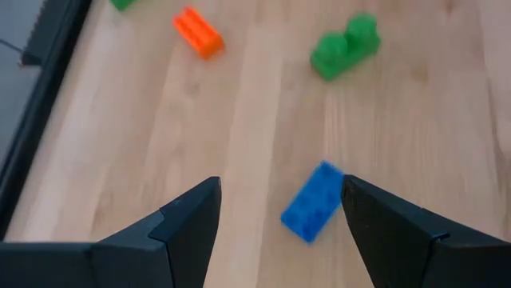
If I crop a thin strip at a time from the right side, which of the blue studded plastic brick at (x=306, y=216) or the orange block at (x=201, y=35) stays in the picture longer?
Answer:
the orange block
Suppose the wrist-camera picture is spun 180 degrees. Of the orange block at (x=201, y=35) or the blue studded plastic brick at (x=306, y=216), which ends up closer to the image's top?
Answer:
the blue studded plastic brick
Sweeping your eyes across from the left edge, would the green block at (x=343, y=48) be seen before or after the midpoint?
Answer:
after
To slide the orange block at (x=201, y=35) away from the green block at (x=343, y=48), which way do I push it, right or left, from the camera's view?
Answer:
left
